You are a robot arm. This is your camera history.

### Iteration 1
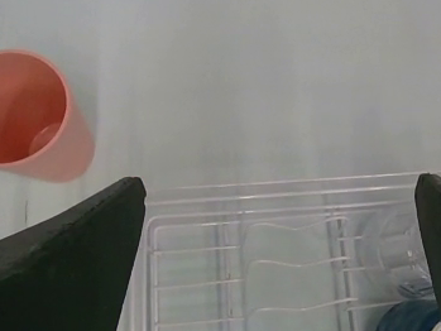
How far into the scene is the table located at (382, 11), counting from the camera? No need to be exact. approx. 0.52 m
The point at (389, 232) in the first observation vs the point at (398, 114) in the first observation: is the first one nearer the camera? yes

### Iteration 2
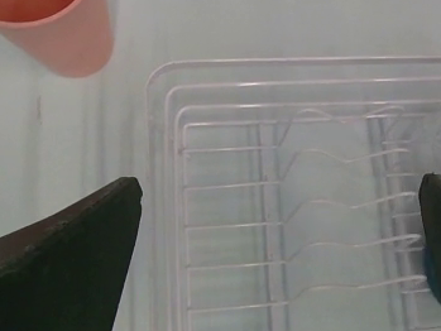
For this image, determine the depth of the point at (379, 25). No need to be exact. approx. 0.43 m
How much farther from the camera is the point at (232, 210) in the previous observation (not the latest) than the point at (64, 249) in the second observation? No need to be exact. 0.37 m

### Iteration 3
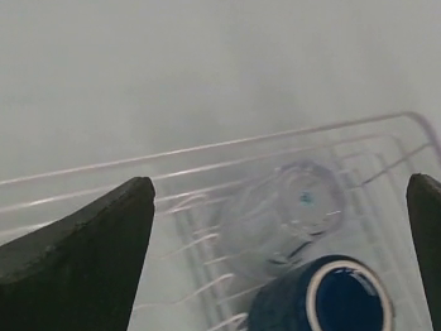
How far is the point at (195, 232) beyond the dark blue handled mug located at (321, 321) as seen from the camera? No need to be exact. approx. 0.11 m
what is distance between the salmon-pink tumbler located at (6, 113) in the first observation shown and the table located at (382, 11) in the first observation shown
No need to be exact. approx. 0.39 m
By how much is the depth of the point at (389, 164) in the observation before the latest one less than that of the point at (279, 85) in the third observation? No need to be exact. 0.14 m
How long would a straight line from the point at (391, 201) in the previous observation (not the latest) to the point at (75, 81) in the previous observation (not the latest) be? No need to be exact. approx. 0.28 m
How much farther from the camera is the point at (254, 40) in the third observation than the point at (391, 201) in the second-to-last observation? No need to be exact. 0.16 m
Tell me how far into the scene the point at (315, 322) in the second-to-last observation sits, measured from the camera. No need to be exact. approx. 0.39 m
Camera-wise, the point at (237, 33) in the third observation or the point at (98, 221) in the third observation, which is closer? the point at (98, 221) in the third observation
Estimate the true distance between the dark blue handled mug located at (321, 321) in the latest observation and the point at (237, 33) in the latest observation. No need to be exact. approx. 0.35 m
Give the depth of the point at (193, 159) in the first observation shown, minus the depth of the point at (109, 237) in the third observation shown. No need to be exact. 0.36 m
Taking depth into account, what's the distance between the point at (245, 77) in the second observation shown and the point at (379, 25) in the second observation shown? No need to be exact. approx. 0.14 m
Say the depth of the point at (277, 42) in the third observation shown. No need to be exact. approx. 0.58 m
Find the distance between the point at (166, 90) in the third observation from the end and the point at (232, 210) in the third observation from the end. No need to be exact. approx. 0.14 m
